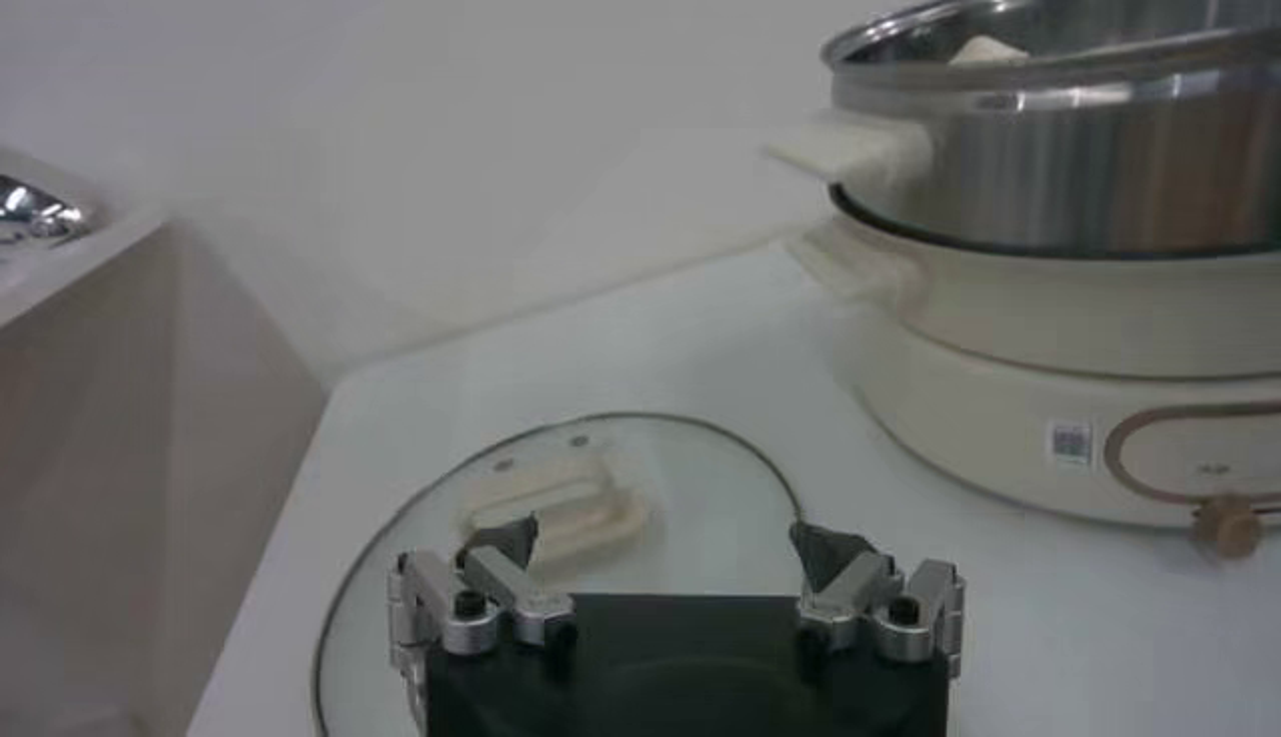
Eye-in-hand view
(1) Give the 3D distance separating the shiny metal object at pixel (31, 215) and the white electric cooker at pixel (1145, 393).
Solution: 29.4 inches
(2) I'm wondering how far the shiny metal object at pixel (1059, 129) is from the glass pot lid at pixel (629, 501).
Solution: Somewhere around 10.2 inches.
